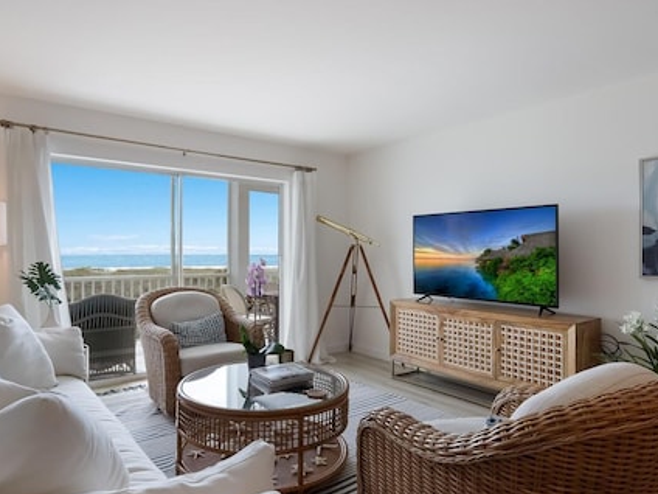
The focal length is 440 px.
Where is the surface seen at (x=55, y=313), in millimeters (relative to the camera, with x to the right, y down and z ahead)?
(-2059, 496, 3136)

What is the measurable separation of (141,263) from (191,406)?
255cm

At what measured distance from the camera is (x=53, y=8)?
2.10 metres

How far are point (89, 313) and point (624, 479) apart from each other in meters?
3.83

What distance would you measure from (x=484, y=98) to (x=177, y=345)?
291cm

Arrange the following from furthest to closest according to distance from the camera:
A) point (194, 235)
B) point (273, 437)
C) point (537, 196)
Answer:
point (194, 235)
point (537, 196)
point (273, 437)

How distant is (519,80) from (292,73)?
1547mm

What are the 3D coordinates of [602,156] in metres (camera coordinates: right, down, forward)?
(1.91, -0.63, 3.32)

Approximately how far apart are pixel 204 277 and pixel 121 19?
2710mm

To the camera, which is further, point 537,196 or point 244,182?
point 244,182

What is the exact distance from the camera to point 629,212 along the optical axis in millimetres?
3191

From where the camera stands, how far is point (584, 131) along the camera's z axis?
11.2ft

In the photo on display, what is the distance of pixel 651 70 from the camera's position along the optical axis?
3067mm

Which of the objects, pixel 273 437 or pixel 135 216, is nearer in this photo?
pixel 273 437

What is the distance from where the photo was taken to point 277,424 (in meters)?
2.04

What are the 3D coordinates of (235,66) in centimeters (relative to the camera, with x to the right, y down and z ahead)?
(-61, -114, 281)

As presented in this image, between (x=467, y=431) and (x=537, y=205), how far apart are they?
2320 millimetres

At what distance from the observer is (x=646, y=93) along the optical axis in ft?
10.2

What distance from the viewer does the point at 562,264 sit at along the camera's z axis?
11.6ft

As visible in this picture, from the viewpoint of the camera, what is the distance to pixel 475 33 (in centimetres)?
251

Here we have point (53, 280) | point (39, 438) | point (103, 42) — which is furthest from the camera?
point (53, 280)

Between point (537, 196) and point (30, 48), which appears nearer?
point (30, 48)

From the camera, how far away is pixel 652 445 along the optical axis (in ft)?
3.51
